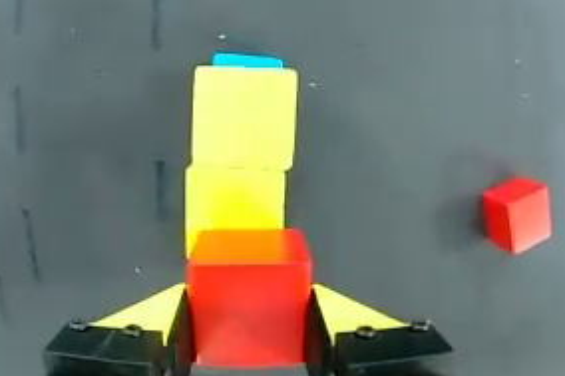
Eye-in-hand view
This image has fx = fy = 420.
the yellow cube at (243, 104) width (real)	30 millimetres
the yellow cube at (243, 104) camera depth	123 millimetres
